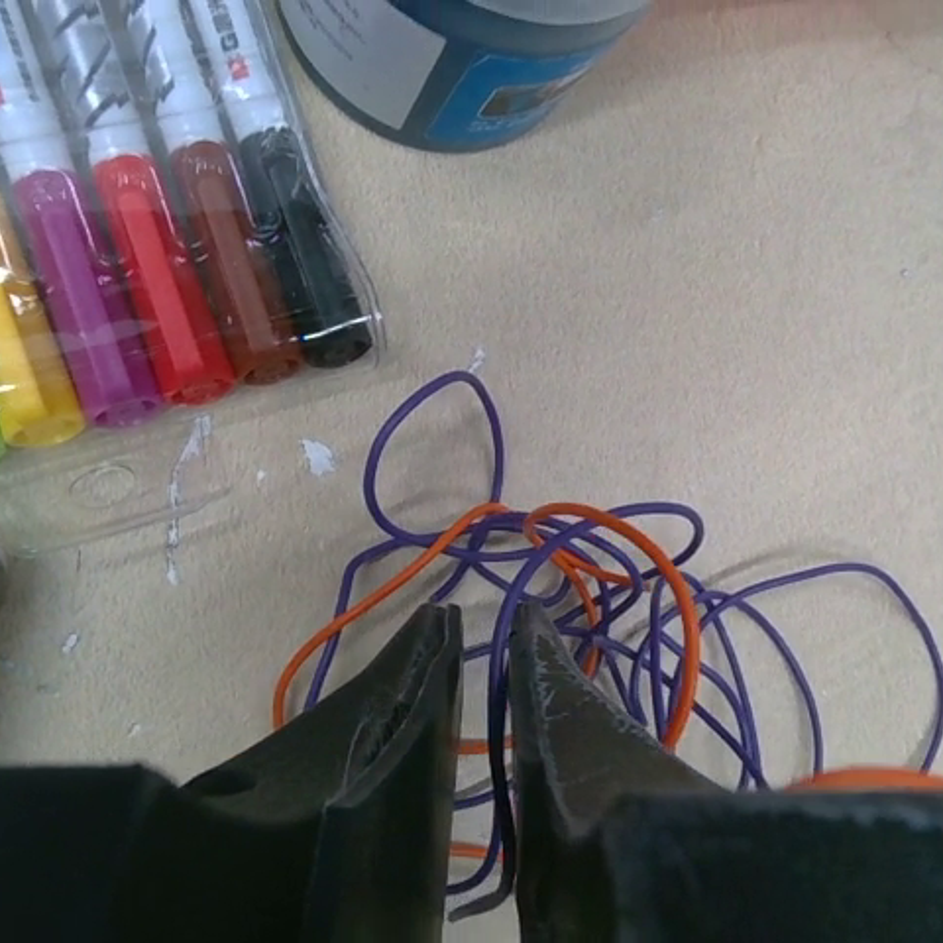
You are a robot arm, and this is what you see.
Operator: In the camera image, is it false that the paint jar @ <450, 73> isn't on the marker pack @ <22, 260>'s right?
Robot: Yes
Operator: To widen the gap between the marker pack @ <22, 260> and the paint jar @ <450, 73> by nudging only the paint jar @ <450, 73>, which side of the paint jar @ <450, 73> do you touch, right or left, in the camera's view?
Robot: Left
